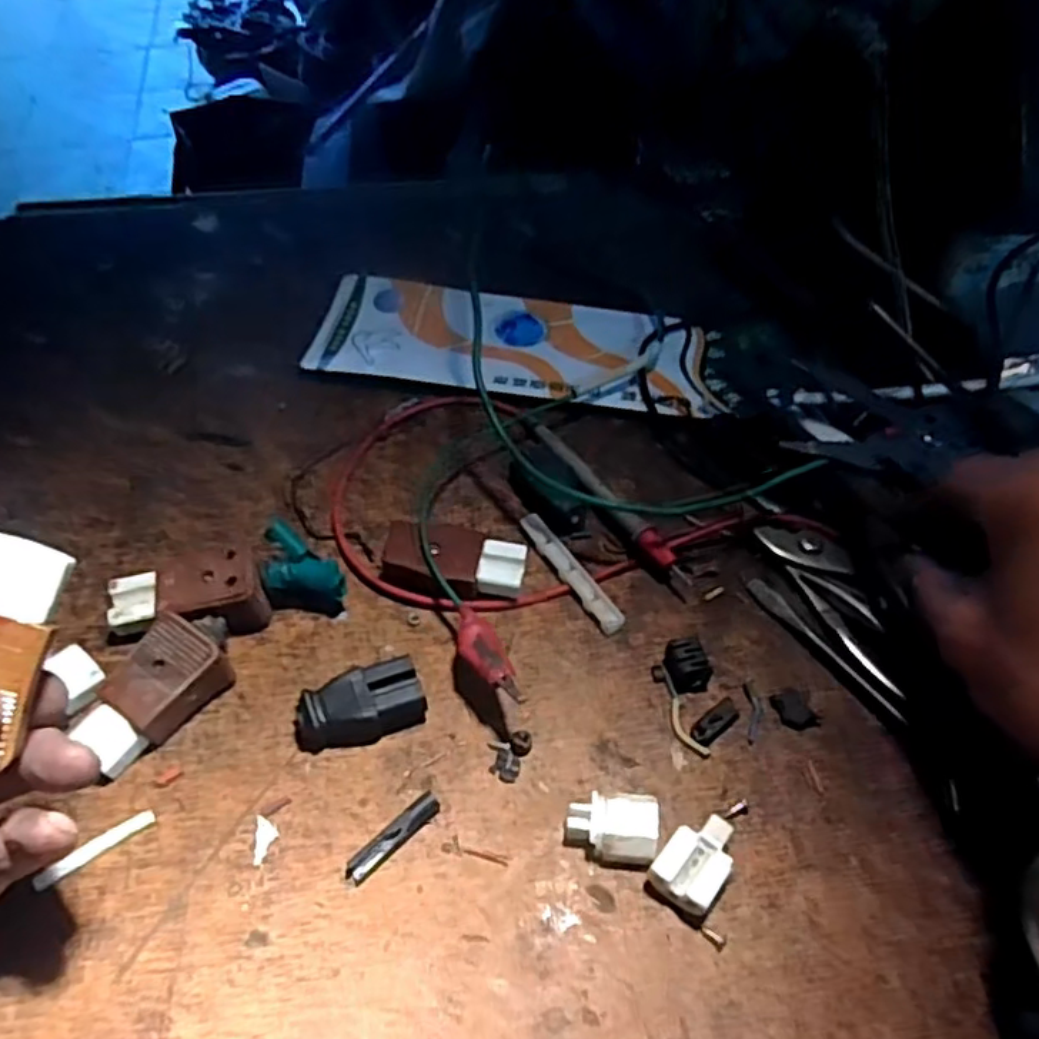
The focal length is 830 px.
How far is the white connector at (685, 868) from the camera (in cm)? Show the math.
Endpoints: (726, 820), (669, 905)
True size: about 3.5 cm
Size in pixels = sqrt((726 - 669)^2 + (905 - 820)^2) = 102 px
Distance = focal length * true size / size in pixels = 830 * 3.5 / 102 = 28.5 cm
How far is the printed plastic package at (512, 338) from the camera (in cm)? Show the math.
Endpoints: (301, 357), (726, 409)
True size: about 23.0 cm
Size in pixels = sqrt((726 - 301)^2 + (409 - 357)^2) = 428 px
Distance = focal length * true size / size in pixels = 830 * 23.0 / 428 = 44.6 cm
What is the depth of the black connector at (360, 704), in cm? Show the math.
Endpoints: (294, 732), (423, 689)
True size: about 5.2 cm
Size in pixels = sqrt((423 - 294)^2 + (732 - 689)^2) = 136 px
Distance = focal length * true size / size in pixels = 830 * 5.2 / 136 = 31.7 cm
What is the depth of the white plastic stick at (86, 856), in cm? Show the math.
Endpoints: (32, 886), (154, 813)
True size: about 4.9 cm
Size in pixels = sqrt((154 - 32)^2 + (886 - 813)^2) = 142 px
Distance = focal length * true size / size in pixels = 830 * 4.9 / 142 = 28.6 cm
